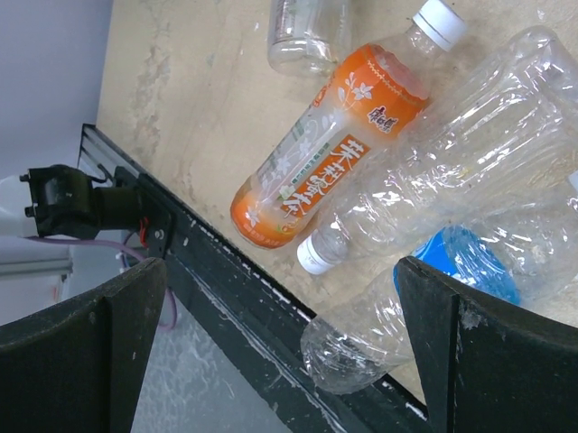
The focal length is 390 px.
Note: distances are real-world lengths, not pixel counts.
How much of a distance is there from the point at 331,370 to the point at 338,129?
0.163 metres

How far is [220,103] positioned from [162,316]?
0.303 meters

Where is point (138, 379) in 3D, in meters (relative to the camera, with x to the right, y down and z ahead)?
(-0.048, 0.052, 0.121)

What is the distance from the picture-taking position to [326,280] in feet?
1.134

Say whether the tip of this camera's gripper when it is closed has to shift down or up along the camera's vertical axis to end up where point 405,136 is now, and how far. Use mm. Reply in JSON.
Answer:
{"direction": "up", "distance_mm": 65}

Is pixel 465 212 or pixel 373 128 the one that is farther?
pixel 373 128

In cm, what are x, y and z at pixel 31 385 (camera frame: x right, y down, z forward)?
(-4.7, 3.1, 7.0)

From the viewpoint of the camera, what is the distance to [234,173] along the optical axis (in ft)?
1.427

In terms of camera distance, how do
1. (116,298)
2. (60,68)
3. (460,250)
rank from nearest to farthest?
(116,298) < (460,250) < (60,68)

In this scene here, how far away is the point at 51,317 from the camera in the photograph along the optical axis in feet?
0.287

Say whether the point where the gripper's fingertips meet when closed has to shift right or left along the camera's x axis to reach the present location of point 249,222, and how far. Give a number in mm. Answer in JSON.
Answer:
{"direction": "left", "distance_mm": 29}

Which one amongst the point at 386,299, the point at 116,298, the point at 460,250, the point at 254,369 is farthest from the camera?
the point at 254,369

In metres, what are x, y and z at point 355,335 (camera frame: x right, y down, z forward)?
(0.043, 0.077, 0.253)

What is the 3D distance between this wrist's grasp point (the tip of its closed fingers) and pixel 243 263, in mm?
281

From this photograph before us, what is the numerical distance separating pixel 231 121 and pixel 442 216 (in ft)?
0.915

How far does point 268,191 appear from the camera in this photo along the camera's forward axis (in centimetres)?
30.4

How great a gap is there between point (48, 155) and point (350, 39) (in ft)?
2.183

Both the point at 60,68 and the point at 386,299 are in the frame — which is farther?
the point at 60,68

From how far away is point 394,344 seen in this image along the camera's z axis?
23.7 centimetres

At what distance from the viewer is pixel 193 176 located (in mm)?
495

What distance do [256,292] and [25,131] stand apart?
57.6cm

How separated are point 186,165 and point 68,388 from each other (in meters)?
0.445

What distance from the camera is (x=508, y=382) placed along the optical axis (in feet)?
0.248

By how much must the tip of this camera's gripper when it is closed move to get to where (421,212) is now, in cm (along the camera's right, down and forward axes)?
(8.2, -2.0, 8.3)

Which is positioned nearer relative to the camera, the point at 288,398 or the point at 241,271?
the point at 288,398

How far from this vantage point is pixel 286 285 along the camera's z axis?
381 millimetres

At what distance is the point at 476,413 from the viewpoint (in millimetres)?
88
